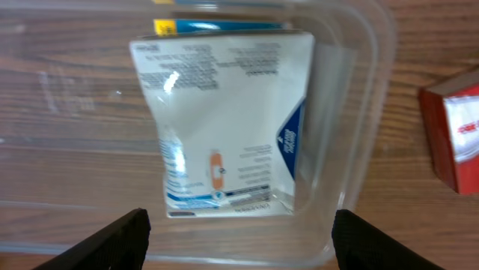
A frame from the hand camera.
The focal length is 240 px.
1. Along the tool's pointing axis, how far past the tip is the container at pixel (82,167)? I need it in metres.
0.124 metres
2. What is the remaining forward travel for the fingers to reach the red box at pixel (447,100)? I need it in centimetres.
8.7 centimetres
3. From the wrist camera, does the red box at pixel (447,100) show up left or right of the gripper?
right
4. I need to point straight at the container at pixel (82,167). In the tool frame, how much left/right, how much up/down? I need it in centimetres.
left: 14.9 centimetres, down: 5.4 centimetres
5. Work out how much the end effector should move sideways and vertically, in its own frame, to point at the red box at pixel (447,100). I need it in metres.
right: 0.143 metres, up: 0.024 metres
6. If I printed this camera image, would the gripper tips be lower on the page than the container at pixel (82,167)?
yes
